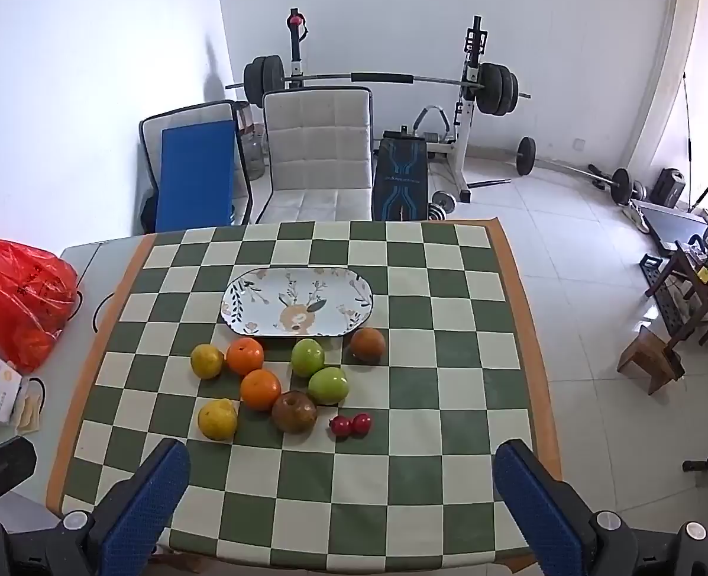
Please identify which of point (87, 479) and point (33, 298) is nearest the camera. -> point (87, 479)
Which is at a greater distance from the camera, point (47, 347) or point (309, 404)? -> point (47, 347)
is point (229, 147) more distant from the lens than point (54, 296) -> Yes.
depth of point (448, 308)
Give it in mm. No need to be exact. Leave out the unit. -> 667
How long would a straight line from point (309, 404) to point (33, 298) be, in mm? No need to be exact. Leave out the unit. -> 640
